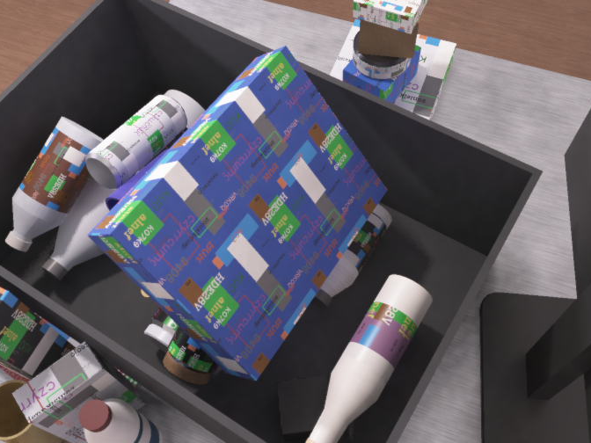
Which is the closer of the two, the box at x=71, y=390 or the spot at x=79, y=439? the box at x=71, y=390
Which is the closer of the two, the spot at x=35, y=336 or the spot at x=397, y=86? the spot at x=35, y=336
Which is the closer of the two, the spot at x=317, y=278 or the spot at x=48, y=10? the spot at x=317, y=278
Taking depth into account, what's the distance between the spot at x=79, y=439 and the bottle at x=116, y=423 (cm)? 13.0 centimetres
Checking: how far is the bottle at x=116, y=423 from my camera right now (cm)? 66.7 centimetres
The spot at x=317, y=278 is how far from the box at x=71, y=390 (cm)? 28.5 centimetres
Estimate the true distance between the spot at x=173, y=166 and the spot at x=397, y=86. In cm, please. 46.0 centimetres
